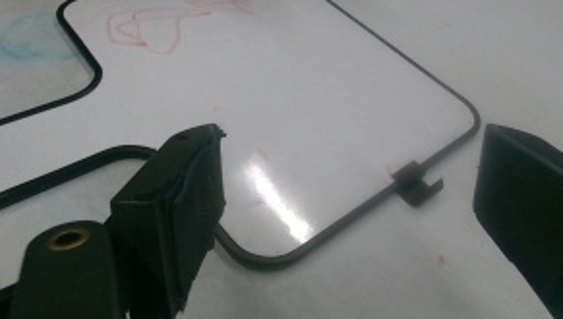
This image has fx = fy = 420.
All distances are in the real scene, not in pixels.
The straight-line distance between point (204, 24) and point (99, 145) is 10.4 cm.
The distance between the lens and point (91, 136) is 18.6 cm.
Point (469, 132) has a depth from the camera of 21.6 cm.
The camera's distance to point (442, 101) is greater than its distance to point (99, 145) by 4.7 cm.
